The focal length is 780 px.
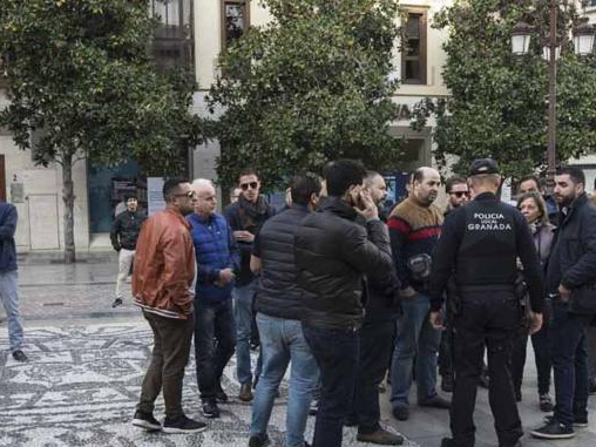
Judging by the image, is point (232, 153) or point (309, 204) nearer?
point (309, 204)

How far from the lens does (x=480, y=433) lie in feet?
19.1

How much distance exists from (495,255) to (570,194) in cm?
135

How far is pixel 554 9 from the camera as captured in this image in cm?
1844

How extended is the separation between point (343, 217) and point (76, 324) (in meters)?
7.07

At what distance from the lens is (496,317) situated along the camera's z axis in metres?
5.04

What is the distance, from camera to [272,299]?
5.20 meters

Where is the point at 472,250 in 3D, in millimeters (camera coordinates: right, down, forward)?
(1139, 183, 5152)

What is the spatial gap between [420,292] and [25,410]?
3.44 m

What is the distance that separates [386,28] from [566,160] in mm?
7157

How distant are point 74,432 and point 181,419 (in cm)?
82

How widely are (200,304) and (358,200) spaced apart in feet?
5.65

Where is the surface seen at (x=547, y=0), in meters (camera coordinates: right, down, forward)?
(7.36, -6.55, 23.72)

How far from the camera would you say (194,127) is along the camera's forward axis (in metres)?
21.9

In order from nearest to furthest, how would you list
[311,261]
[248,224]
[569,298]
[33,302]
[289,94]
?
[311,261] < [569,298] < [248,224] < [33,302] < [289,94]

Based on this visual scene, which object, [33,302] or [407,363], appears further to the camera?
[33,302]

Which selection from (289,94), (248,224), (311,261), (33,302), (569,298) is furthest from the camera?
(289,94)

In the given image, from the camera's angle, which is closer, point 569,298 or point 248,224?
point 569,298

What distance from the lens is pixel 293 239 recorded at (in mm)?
4975

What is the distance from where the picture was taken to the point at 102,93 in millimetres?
19118

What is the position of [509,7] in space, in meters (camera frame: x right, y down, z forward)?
(6.46, -6.56, 24.47)

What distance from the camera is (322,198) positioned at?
17.1 ft

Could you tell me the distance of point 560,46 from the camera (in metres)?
21.9
